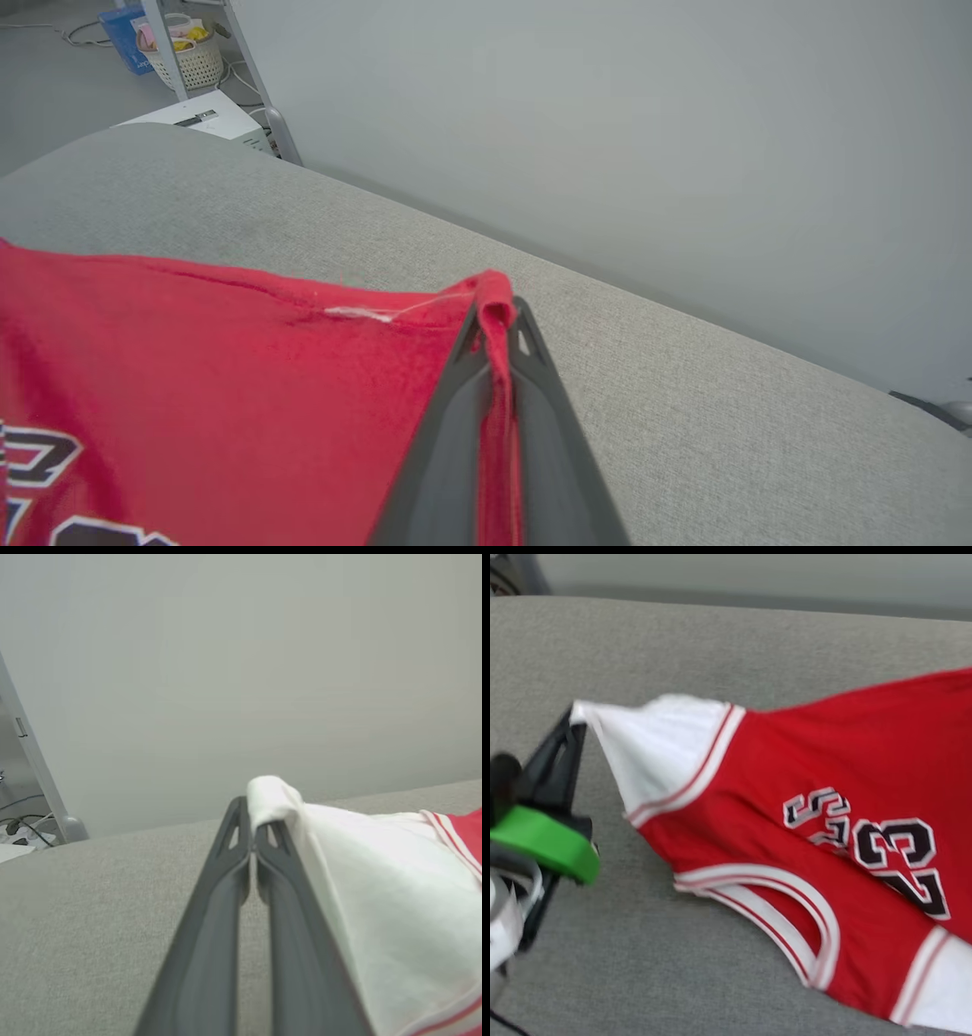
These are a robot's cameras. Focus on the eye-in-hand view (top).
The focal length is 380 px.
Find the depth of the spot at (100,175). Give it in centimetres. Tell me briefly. Looking through the camera, the spot at (100,175) is about 40.8 centimetres away.
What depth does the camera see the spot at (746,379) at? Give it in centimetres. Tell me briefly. Seen from the camera, the spot at (746,379) lies at a depth of 29.2 centimetres.
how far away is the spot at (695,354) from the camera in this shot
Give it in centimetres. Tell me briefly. From where the picture was taken, the spot at (695,354) is about 30.5 centimetres away.
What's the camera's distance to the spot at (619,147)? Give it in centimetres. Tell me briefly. The camera sees the spot at (619,147) at a depth of 41.7 centimetres.
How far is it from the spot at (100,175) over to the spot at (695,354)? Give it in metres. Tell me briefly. Going straight from the spot at (100,175) to the spot at (695,354) covers 0.645 metres.
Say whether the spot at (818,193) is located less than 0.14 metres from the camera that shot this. No
